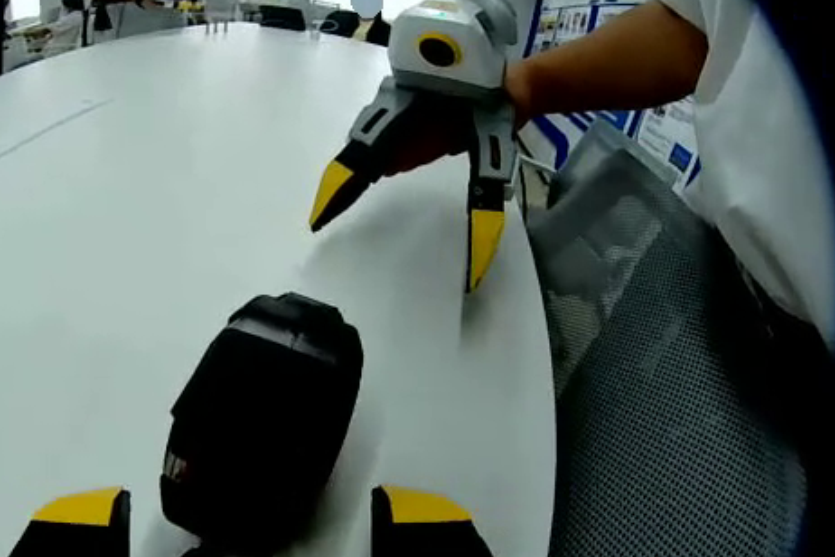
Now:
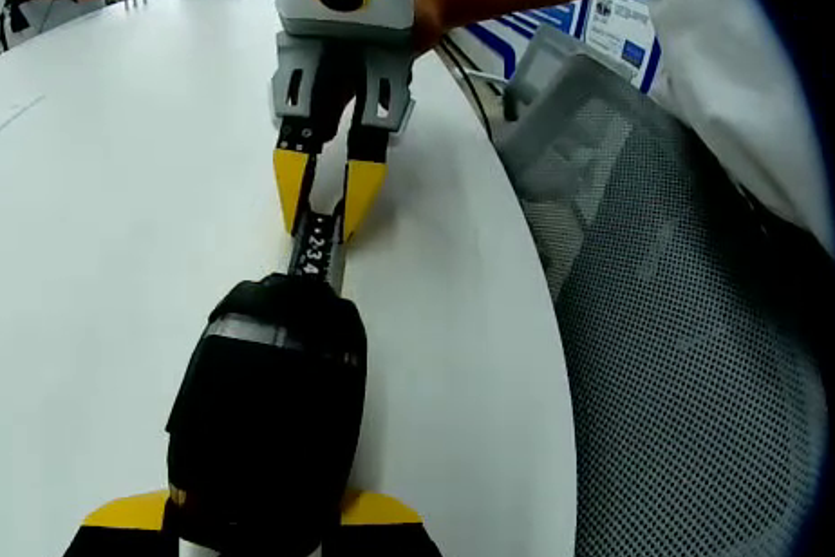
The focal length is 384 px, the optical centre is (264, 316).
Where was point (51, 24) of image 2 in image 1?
[129, 31]
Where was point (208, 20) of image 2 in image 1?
[284, 61]
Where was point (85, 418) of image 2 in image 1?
[95, 395]
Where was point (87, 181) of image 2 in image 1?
[143, 187]
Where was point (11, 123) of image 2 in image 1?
[81, 116]
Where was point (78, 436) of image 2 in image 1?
[84, 410]
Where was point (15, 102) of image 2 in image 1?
[87, 97]
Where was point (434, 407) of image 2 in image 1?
[422, 457]
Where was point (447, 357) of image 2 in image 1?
[443, 413]
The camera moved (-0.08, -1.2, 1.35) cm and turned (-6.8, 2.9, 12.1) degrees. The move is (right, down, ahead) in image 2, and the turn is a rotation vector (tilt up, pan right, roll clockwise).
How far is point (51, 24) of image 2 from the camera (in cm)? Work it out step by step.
Match in image 1: (129, 31)
Lens distortion: too large to triangulate
Estimated depth ≈ 93.8 cm
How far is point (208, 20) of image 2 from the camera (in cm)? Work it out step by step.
Match in image 1: (284, 61)
Lens distortion: too large to triangulate
Estimated depth ≈ 66.3 cm
